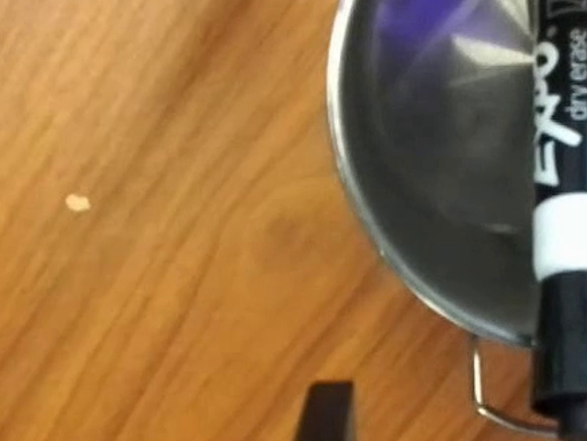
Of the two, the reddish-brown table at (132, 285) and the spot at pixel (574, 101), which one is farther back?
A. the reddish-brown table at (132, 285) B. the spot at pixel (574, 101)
A.
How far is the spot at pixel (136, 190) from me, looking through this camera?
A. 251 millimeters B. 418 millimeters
A.
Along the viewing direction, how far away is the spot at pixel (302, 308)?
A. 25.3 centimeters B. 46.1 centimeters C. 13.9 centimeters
A.
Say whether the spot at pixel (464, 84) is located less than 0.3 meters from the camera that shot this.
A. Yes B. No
A.
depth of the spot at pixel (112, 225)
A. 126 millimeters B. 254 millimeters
B.
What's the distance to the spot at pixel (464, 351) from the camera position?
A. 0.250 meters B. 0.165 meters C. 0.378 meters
A.
